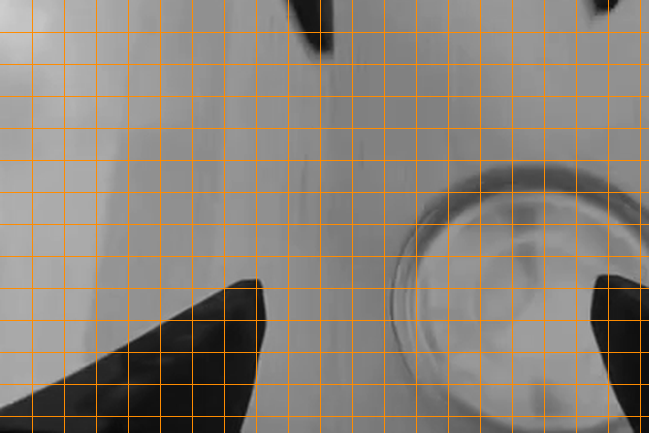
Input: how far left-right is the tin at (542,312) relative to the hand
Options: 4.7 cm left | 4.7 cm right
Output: 4.7 cm right
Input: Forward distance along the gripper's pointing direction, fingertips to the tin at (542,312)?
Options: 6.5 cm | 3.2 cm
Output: 6.5 cm
